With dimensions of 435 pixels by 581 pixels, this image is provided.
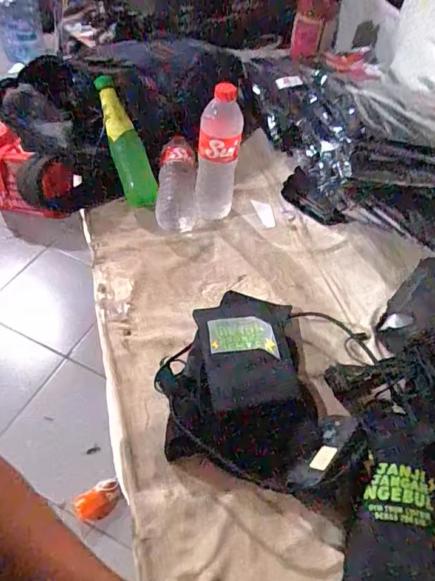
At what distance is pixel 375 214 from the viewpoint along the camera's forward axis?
0.74 meters

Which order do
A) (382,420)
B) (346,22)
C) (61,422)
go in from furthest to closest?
1. (61,422)
2. (346,22)
3. (382,420)

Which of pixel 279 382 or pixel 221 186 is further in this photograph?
pixel 221 186

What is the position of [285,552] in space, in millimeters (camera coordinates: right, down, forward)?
(68, 263, 458)

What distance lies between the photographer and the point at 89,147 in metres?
0.78

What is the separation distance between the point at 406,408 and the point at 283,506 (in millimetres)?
191

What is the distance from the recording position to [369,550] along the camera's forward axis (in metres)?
0.45

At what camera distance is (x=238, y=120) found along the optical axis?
65.9cm

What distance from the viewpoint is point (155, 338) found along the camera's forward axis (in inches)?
24.40

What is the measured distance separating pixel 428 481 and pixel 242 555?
20.6 cm

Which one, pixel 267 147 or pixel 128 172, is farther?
pixel 267 147

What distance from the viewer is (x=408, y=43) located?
3.121ft

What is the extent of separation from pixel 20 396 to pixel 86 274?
532 millimetres

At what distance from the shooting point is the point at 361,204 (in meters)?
0.74

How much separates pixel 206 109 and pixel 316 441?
1.550ft

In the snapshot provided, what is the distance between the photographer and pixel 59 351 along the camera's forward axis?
1599 mm

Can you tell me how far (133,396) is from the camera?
21.65 inches

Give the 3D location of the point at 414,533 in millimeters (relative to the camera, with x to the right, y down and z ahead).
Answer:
(193, 237, 446)

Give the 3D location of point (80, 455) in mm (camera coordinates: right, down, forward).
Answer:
(-415, 499, 1387)

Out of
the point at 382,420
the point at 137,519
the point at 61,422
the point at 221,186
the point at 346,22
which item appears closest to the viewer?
the point at 137,519

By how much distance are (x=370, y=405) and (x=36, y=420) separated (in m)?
1.19

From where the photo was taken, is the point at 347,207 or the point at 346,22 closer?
the point at 347,207

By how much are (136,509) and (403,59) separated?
39.64 inches
